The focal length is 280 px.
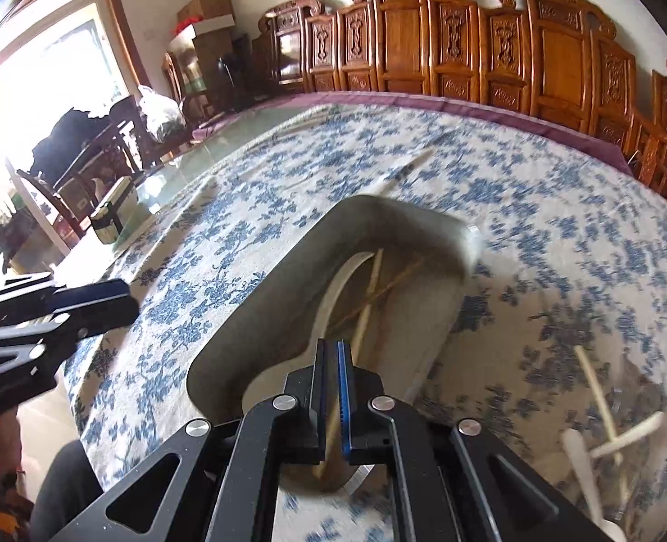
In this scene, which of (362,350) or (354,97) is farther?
(354,97)

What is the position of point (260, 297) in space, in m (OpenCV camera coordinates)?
(-0.051, 0.018, 0.188)

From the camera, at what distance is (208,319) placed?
24.4 cm

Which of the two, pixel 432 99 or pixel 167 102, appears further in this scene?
pixel 167 102

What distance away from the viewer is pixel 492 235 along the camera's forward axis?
24.7 cm

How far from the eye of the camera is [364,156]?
0.399 meters

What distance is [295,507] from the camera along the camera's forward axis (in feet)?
0.417

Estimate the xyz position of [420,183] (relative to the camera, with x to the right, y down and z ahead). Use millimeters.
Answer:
(109, -110, 325)

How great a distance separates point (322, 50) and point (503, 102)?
0.952m

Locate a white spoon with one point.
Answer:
[629, 434]

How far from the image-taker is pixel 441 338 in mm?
189

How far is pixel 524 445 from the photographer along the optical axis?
0.400 feet

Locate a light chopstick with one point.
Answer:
(596, 396)

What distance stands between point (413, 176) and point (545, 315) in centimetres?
23.6

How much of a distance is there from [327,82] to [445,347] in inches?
59.56

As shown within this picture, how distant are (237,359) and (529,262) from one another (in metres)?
0.268

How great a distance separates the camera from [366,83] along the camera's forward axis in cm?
113.3

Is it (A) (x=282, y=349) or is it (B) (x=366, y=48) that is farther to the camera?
(B) (x=366, y=48)

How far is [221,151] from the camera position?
569mm
